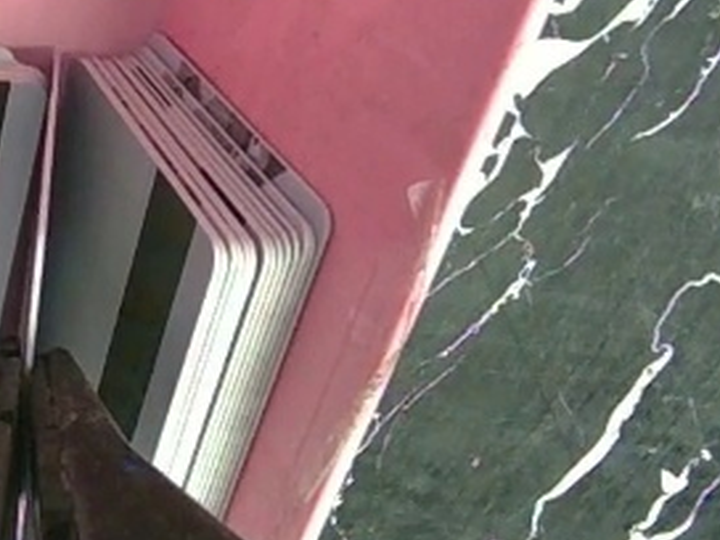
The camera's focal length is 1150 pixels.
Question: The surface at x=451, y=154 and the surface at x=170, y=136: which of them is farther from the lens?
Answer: The surface at x=170, y=136 sits farther back.

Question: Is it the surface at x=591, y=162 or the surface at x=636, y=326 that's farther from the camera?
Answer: It would be the surface at x=636, y=326.

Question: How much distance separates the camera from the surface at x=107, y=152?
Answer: Its depth is about 15.0 cm.

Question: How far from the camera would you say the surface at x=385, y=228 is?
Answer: Depth: 12.8 cm.

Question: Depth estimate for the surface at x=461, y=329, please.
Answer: I'd estimate 25.4 cm.

